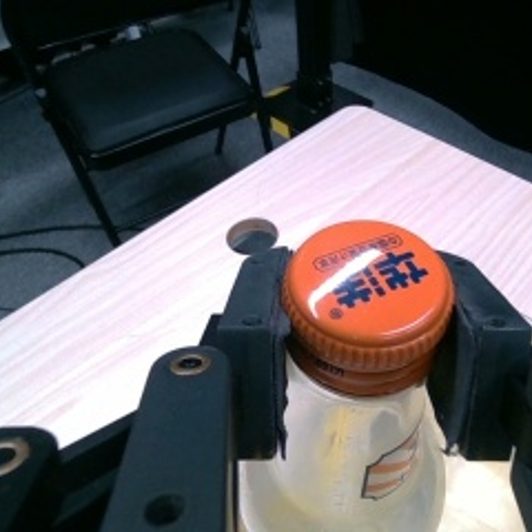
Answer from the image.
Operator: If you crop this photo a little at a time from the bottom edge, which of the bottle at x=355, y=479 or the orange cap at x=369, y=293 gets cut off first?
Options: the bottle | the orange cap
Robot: the bottle
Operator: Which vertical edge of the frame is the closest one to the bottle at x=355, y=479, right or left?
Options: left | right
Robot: right
